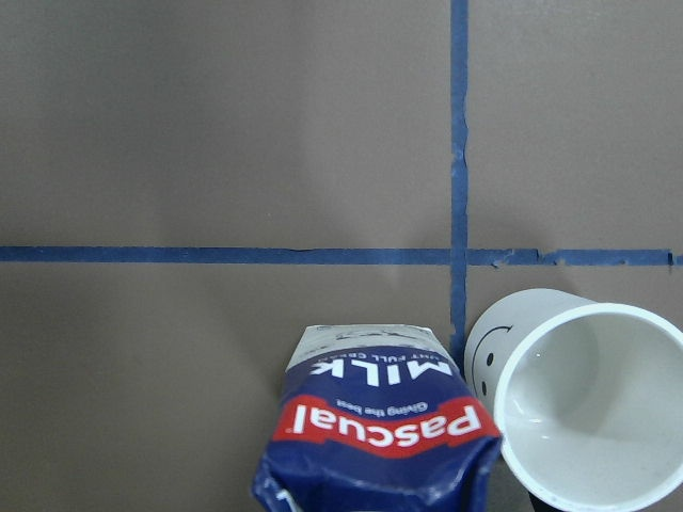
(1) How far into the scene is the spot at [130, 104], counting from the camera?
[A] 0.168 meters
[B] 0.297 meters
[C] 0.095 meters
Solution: B
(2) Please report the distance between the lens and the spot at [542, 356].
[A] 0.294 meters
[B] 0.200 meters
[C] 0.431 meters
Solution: A
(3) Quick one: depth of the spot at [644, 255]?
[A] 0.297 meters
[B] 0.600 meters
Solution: A
